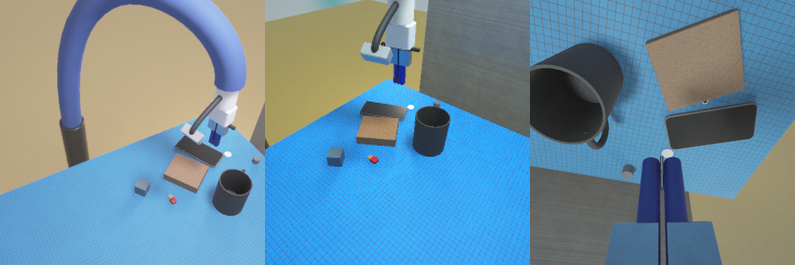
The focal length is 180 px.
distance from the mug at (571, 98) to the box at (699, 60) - 19.1 cm
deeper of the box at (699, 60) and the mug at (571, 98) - The mug
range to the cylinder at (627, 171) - 36.4 cm
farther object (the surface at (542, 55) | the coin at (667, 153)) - The coin at (667, 153)
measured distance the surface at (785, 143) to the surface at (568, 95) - 167.1 cm
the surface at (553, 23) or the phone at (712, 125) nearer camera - The surface at (553, 23)
